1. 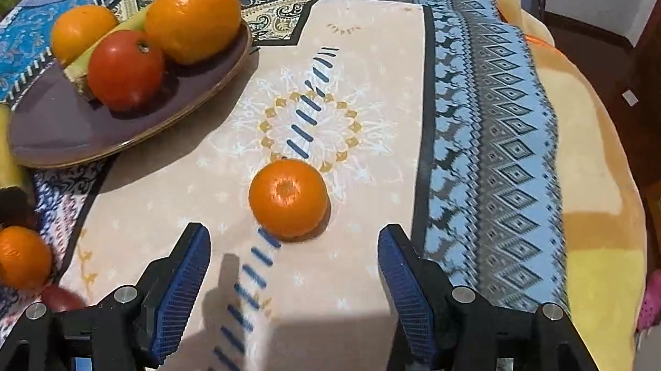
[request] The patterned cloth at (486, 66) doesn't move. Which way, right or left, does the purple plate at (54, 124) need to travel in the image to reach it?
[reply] right
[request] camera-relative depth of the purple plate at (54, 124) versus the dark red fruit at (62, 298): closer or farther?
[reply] farther
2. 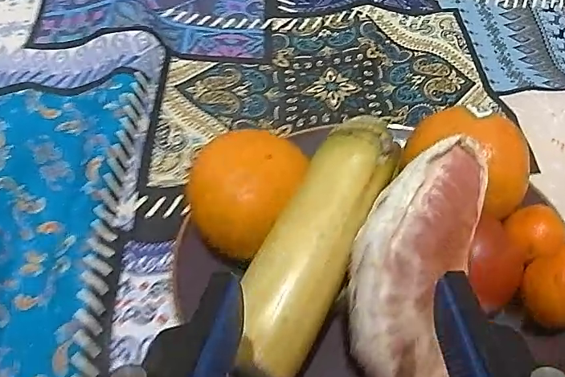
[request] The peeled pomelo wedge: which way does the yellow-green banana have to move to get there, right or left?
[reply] right
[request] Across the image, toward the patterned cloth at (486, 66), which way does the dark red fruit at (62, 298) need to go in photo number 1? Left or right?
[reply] right
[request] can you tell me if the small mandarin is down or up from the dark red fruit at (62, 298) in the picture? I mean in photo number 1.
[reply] up
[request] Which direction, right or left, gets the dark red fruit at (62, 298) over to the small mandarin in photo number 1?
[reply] right
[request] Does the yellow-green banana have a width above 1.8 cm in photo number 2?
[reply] yes
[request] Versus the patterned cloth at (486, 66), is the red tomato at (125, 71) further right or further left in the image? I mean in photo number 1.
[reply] left
